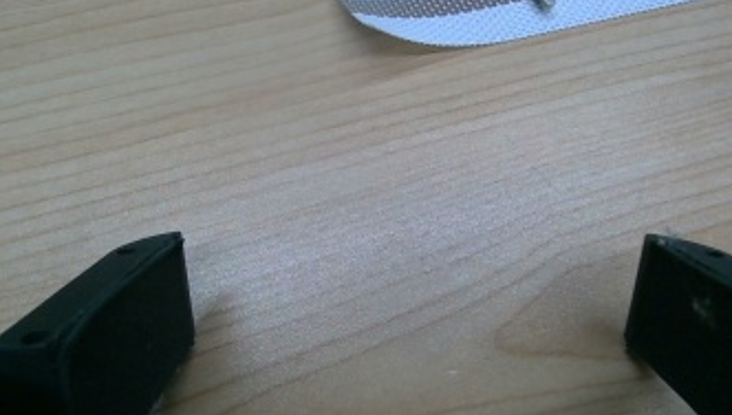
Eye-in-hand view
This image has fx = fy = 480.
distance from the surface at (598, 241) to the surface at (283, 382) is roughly 7.7 centimetres
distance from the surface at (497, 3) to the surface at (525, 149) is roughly 5.2 centimetres
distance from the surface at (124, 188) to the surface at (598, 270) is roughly 11.3 centimetres
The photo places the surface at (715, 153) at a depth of 12.3 centimetres.
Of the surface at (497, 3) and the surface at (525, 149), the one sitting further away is the surface at (497, 3).
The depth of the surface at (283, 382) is 9.4 centimetres.
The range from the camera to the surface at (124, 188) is 11.5 centimetres.
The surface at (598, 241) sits 11.1 centimetres from the camera.
